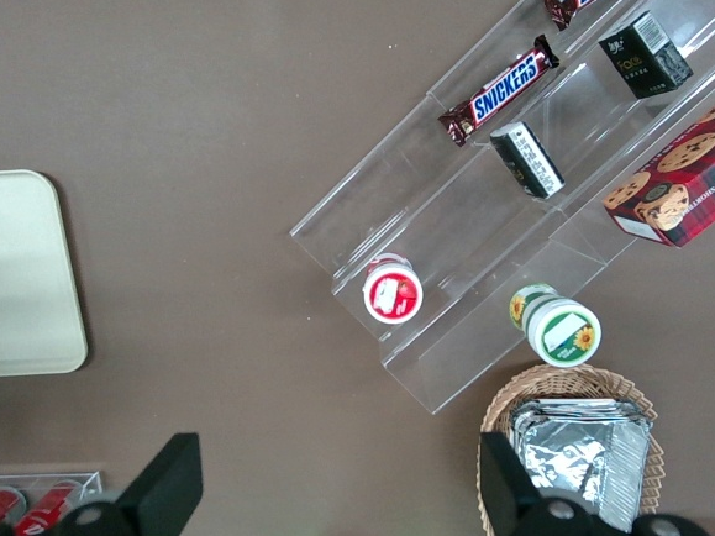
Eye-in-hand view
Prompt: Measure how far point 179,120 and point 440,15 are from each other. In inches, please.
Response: About 12.5 in, straight-line.

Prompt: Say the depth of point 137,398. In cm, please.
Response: I'd say 66.0 cm.

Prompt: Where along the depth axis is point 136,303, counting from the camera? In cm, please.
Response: About 62.7 cm.

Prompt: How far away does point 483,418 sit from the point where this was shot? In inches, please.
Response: Roughly 25.4 in from the viewpoint.

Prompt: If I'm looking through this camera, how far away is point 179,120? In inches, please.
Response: I'd say 22.6 in.

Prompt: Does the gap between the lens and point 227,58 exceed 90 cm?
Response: No

